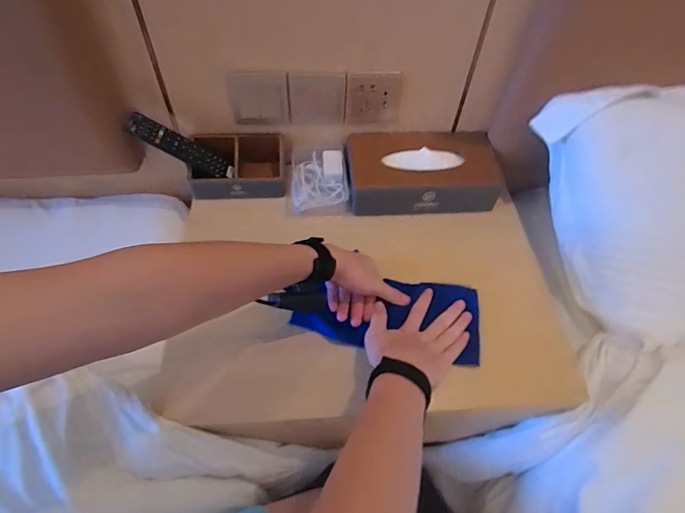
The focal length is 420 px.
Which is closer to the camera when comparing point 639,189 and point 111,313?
point 111,313

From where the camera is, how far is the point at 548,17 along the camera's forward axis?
1.888 ft

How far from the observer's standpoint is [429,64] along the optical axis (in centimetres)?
65.8

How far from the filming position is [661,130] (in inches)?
22.97

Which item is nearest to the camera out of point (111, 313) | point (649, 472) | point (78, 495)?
point (111, 313)

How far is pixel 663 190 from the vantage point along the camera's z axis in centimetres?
59.0

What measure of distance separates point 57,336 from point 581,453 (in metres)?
0.609

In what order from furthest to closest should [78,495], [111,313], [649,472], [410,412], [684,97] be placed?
[684,97] > [649,472] > [78,495] > [410,412] > [111,313]

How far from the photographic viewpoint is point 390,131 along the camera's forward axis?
0.721 metres

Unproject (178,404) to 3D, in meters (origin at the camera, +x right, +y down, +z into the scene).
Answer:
(-0.199, 0.181, 0.515)

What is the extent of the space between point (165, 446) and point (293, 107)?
0.504 metres

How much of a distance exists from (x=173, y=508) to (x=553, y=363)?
491mm

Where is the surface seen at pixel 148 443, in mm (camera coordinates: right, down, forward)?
(-225, 217, 490)

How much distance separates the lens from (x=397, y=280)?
0.621 metres

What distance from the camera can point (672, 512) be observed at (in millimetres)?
496

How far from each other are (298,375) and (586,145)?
0.520m

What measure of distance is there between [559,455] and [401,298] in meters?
0.297

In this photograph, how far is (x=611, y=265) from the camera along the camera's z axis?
627mm

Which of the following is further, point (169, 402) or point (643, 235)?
point (643, 235)

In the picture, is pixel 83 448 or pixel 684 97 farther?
pixel 684 97

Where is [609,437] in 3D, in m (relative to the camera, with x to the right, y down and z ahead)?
(0.343, 0.233, 0.542)

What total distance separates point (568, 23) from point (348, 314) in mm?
497

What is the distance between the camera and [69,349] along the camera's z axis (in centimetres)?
29.8
